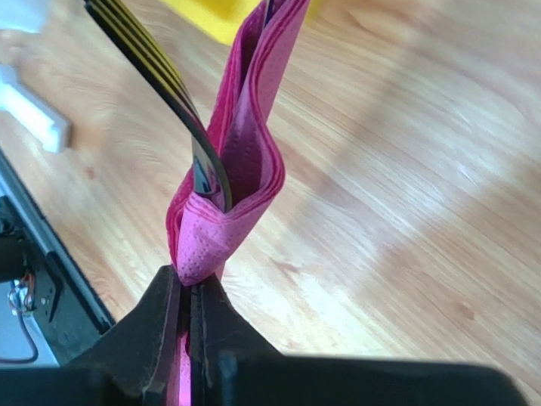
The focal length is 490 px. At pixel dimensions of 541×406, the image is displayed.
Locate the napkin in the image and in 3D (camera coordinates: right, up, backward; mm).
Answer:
[251, 144], at (-5, 14, -116)

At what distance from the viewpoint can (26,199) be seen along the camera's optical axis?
2.051ft

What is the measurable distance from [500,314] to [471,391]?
234 mm

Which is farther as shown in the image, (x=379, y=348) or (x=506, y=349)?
(x=379, y=348)

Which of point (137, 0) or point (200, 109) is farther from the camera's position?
point (137, 0)

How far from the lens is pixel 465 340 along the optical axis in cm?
25.9

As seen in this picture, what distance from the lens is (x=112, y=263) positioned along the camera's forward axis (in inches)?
18.89

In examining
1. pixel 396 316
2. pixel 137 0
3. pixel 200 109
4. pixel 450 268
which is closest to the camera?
pixel 450 268

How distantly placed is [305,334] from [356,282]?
5.5 centimetres

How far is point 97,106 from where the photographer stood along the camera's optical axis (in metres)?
0.465

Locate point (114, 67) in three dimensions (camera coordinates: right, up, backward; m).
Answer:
(-0.144, 0.125, -0.436)

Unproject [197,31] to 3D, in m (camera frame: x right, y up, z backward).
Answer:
(-0.054, 0.126, -0.359)

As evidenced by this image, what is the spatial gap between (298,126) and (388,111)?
0.191ft

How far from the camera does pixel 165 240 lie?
0.414m

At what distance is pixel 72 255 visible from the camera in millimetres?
550

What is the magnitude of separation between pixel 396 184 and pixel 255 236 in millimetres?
109

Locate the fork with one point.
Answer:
(162, 74)

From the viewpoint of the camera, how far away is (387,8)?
26.5cm

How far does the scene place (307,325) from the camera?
32.2 centimetres
